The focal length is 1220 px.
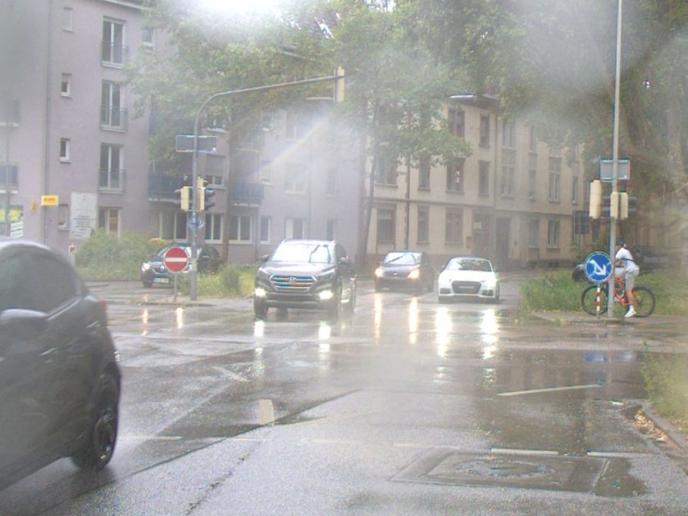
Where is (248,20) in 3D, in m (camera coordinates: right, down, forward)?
(-4.48, -10.62, 57.77)

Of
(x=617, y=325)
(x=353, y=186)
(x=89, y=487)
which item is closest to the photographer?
(x=89, y=487)

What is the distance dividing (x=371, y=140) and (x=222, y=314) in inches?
1751

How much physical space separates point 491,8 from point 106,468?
1074 inches

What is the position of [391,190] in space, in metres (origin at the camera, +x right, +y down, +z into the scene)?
(2.94, -3.95, 75.49)

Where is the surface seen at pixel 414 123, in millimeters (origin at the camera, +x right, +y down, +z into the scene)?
(3984, -7203, 68373)

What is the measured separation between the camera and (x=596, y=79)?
42.4 m

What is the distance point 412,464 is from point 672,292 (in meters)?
27.2

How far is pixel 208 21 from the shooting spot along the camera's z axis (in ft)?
172

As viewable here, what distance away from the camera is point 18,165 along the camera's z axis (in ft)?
178

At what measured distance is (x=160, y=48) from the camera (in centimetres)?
5953

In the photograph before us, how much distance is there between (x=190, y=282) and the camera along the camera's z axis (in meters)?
30.3

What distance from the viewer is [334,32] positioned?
65224 mm

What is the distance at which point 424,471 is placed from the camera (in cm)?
802

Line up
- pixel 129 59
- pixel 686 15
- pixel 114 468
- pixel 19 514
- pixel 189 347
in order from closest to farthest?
pixel 19 514 → pixel 114 468 → pixel 189 347 → pixel 686 15 → pixel 129 59

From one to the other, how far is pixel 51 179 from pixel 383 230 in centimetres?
2631

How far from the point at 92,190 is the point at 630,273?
32518 mm

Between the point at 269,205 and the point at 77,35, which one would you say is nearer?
the point at 77,35

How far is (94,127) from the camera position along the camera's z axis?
56.4m

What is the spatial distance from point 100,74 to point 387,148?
16.0 meters

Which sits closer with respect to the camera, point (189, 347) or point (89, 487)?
point (89, 487)

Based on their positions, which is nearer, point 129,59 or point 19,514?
point 19,514

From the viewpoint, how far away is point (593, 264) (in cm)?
2728
